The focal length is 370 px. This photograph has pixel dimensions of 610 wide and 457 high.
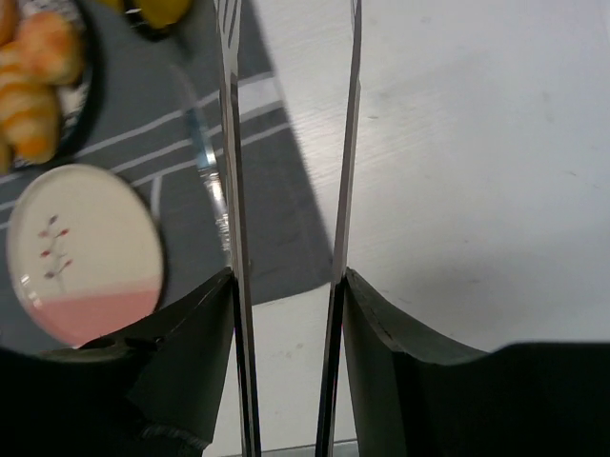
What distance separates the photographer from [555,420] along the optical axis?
3.0cm

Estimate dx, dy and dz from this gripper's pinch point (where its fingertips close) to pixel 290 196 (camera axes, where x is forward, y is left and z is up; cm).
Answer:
(21.4, 0.8, 5.3)

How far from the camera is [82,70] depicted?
0.381 metres

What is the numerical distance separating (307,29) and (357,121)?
0.099m

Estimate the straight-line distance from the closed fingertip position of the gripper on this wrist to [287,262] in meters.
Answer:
0.224

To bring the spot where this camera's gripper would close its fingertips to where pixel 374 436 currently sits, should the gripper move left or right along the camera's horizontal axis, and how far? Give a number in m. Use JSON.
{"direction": "right", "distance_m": 0.022}

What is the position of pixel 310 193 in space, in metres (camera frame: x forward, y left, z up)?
(0.360, -0.005, 0.039)

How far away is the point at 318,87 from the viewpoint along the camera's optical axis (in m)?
0.347

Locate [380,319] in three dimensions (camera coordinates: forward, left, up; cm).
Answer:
(9.2, -1.9, -2.1)

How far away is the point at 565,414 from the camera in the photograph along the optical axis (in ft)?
0.099

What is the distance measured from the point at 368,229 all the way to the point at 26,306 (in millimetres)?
419

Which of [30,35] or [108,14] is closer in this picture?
[30,35]

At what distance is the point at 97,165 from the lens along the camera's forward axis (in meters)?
0.411

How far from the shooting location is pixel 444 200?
0.333 metres

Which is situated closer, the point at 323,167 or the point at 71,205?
the point at 323,167

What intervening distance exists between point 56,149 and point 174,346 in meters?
0.415

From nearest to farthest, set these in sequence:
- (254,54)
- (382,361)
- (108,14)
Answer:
(382,361), (254,54), (108,14)

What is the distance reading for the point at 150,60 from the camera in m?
0.381

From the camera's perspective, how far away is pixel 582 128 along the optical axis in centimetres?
30.1

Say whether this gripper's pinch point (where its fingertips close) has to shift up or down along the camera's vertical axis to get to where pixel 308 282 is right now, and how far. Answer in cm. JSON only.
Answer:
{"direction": "down", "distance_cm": 3.1}

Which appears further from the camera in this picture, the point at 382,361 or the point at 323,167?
the point at 323,167

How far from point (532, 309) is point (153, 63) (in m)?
0.434

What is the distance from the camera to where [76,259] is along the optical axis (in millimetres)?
429

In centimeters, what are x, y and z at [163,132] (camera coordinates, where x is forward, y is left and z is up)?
(38.7, 14.8, 10.6)

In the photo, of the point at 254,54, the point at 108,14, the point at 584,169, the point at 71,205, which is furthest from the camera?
the point at 71,205

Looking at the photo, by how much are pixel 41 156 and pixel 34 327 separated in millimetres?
221

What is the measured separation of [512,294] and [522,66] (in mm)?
194
